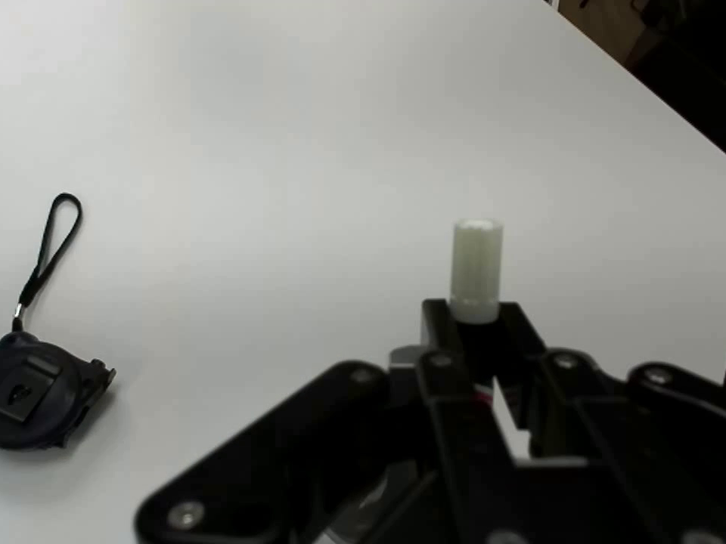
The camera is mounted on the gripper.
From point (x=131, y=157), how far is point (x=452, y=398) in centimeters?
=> 37.5
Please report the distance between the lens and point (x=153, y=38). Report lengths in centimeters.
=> 45.3
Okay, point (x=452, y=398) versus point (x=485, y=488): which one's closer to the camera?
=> point (x=485, y=488)
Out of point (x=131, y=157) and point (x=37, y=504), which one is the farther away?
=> point (x=131, y=157)
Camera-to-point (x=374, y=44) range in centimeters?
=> 53.6
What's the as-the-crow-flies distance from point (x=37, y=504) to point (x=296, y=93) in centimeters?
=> 35.6
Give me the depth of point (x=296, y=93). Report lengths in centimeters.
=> 48.4
